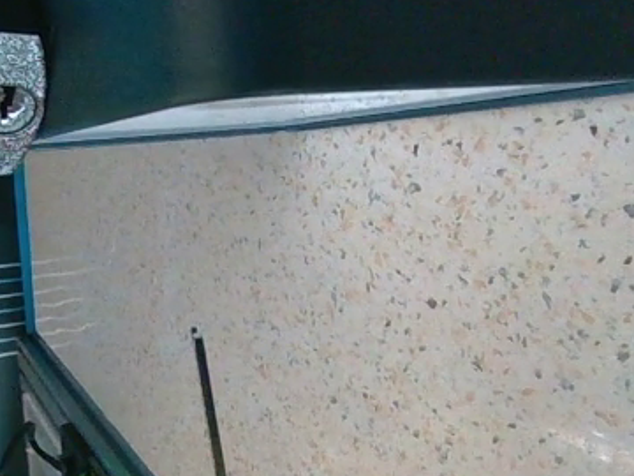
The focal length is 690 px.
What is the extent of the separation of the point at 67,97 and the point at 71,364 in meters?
0.546

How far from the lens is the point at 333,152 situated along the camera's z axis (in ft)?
0.845

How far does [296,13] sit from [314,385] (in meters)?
0.224

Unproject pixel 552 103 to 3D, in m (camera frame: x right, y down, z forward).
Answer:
(0.059, -0.034, 0.184)

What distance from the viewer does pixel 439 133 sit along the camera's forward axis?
215 mm

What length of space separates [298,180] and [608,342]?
0.137 meters

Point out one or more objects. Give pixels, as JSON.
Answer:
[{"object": "key", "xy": [213, 422]}]

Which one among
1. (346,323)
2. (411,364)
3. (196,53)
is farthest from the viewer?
(346,323)

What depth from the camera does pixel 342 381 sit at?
26.5 centimetres

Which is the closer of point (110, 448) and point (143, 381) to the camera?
point (143, 381)

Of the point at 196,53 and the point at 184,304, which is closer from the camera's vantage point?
the point at 196,53

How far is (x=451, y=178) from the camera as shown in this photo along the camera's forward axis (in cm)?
21.3

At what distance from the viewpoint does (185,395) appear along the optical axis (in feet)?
1.287

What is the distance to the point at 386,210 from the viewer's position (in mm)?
237

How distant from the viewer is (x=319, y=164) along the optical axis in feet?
0.867

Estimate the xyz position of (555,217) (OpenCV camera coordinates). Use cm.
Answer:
(6.0, -0.5, 18.5)

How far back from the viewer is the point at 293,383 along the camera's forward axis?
29.4 centimetres

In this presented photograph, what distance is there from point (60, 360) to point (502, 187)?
0.597 m
